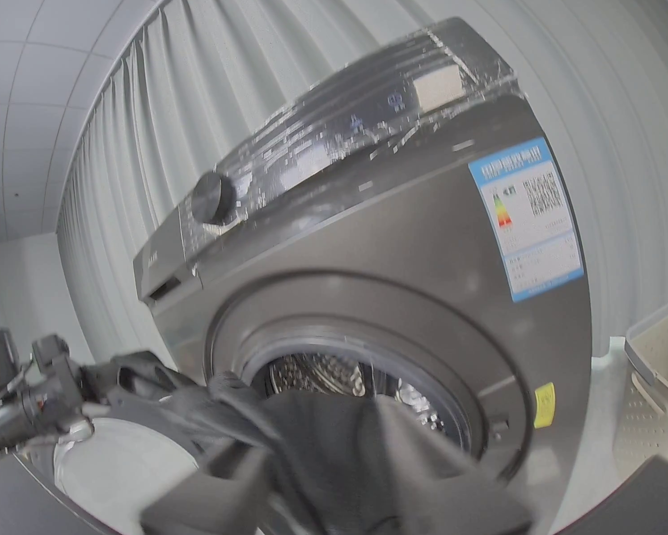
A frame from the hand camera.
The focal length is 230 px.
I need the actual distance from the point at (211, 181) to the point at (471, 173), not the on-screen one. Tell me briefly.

roughly 245 mm

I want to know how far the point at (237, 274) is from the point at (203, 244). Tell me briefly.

Somewhere around 56 mm.

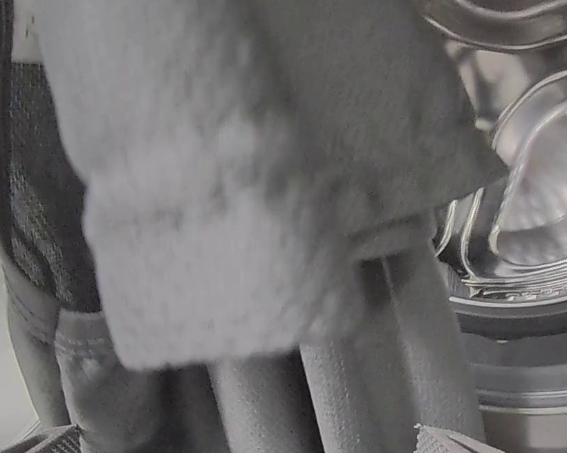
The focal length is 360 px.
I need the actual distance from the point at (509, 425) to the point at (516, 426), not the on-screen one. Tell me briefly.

roughly 4 mm

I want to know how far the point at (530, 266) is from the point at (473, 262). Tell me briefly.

Somewhere around 76 mm.

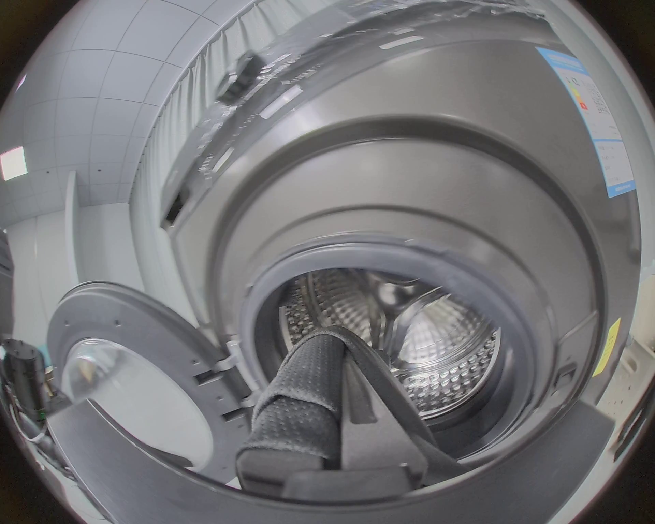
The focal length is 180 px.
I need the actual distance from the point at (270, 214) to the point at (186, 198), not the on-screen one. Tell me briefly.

roughly 161 mm

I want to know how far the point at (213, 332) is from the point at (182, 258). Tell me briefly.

Somewhere around 135 mm.

